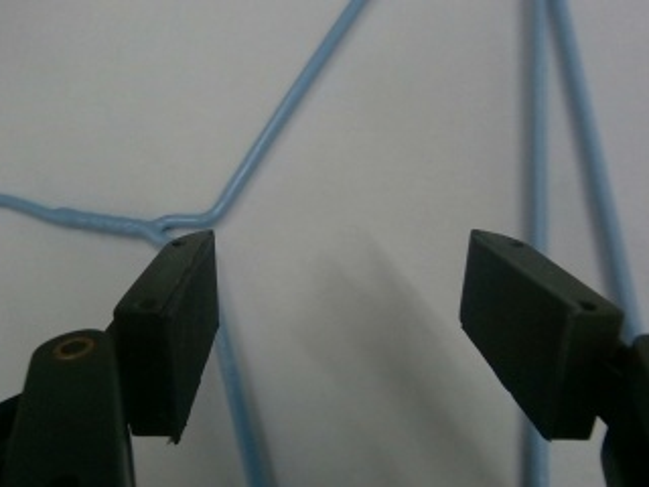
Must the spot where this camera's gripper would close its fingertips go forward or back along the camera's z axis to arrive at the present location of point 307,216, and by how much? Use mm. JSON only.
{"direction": "forward", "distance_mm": 31}

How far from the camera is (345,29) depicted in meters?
0.161

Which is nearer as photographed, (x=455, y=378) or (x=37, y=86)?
(x=455, y=378)

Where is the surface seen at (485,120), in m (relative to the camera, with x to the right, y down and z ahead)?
(0.054, -0.041, 0.151)

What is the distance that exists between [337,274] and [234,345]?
0.126 ft

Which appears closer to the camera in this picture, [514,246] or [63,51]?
[514,246]

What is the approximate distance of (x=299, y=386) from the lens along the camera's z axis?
0.425 ft

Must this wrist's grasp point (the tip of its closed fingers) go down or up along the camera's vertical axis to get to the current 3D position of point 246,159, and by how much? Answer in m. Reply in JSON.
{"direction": "up", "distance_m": 0.035}

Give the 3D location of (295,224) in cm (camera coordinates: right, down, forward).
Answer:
(-1.0, -0.6, 14.3)

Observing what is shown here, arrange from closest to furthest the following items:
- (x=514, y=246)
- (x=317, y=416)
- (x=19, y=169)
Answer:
(x=514, y=246) < (x=317, y=416) < (x=19, y=169)

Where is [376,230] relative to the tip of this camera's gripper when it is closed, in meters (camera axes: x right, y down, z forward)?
(0.014, -0.011, 0.029)

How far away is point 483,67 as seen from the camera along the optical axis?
0.513 feet

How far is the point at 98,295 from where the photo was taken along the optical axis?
0.137 meters

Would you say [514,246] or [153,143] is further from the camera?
[153,143]

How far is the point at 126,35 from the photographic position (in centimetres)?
16.3

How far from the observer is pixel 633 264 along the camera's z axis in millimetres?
137

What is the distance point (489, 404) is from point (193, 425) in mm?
85

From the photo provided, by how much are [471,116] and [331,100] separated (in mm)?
48

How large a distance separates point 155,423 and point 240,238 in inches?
3.08

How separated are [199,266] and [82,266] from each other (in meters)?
0.078

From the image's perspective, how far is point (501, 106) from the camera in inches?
6.00

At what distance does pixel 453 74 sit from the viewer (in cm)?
15.6

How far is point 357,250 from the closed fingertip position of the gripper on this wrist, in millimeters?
29

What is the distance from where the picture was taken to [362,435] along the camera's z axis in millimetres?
126

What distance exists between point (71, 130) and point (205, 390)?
104 millimetres

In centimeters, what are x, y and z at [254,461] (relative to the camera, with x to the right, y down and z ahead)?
(-2.0, 6.2, 12.4)

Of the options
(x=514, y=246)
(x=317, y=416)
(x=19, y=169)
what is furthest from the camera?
(x=19, y=169)
